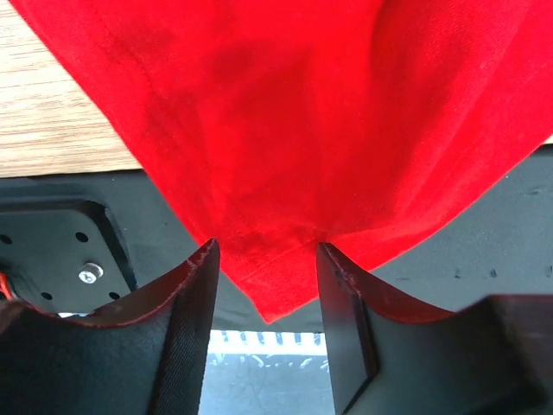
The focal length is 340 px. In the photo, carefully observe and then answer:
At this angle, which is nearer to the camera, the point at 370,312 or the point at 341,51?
the point at 370,312

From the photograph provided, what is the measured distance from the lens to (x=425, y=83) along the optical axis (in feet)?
0.355

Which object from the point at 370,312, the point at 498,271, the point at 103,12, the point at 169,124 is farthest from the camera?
the point at 498,271

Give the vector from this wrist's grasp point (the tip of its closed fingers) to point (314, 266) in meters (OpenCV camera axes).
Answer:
(0.020, 0.008, 0.006)

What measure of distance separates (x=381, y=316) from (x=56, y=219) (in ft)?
0.505

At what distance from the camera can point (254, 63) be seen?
113 millimetres

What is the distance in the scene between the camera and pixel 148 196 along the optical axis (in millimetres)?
150

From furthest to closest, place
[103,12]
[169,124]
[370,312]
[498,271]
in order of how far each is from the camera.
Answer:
[498,271]
[169,124]
[103,12]
[370,312]

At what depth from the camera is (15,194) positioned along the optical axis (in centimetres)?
15.7

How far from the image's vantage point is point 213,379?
9.16 inches

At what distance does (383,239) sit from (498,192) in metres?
0.048

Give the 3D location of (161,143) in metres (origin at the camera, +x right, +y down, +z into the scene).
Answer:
(-0.045, -0.026, 0.132)

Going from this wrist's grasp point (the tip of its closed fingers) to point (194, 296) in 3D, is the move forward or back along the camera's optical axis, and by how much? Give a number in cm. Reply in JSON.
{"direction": "back", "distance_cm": 5.1}

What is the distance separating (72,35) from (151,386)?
0.372 feet

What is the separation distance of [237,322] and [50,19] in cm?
16.1

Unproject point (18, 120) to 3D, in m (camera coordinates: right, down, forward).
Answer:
(-0.104, -0.036, 0.135)

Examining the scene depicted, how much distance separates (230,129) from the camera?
126 millimetres

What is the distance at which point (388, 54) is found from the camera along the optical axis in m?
0.107

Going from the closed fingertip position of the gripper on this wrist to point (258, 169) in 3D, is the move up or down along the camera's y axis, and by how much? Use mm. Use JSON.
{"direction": "up", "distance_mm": 34}

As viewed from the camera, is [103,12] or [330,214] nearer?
[103,12]

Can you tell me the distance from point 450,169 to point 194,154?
9.8 cm

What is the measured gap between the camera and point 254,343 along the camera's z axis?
0.205m

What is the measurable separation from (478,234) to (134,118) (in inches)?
5.84

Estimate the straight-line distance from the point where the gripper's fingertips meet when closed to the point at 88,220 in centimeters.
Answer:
8.6

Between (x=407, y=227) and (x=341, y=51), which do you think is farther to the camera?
(x=407, y=227)

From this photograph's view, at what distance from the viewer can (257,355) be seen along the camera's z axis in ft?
0.695

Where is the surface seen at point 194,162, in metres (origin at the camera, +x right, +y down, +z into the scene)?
(-0.033, -0.019, 0.135)
